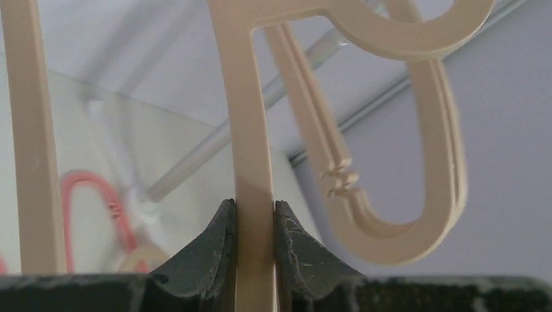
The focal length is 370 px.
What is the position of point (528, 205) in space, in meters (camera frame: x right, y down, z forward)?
(0.483, 0.095, 0.715)

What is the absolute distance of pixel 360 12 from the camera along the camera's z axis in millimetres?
174

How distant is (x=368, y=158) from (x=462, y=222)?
0.845ft

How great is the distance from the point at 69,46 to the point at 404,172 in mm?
723

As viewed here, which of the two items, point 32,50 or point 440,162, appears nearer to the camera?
point 32,50

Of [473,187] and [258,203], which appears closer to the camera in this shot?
[258,203]

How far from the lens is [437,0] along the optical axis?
70.8 centimetres

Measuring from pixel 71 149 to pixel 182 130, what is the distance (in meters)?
0.25

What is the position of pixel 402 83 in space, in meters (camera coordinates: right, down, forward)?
(0.303, -0.173, 0.899)

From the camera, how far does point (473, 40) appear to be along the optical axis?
0.83 m

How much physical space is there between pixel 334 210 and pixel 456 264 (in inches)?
27.64

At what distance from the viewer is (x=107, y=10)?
0.52 m

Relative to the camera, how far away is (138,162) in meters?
0.60

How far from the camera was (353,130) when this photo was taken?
0.97 metres

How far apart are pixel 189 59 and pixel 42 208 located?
20.99 inches

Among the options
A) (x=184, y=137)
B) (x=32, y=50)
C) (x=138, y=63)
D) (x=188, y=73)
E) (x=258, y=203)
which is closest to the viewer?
(x=258, y=203)

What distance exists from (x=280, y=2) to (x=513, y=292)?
16.5cm

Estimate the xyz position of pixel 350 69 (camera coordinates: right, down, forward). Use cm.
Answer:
(16.2, -19.0, 81.6)

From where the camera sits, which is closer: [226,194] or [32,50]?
[32,50]

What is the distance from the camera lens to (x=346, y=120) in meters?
0.97

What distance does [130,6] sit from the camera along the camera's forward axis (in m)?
0.52

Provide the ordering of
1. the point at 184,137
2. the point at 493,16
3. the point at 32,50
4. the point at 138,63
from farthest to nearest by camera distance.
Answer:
the point at 493,16
the point at 184,137
the point at 138,63
the point at 32,50

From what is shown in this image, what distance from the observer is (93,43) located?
1.805ft
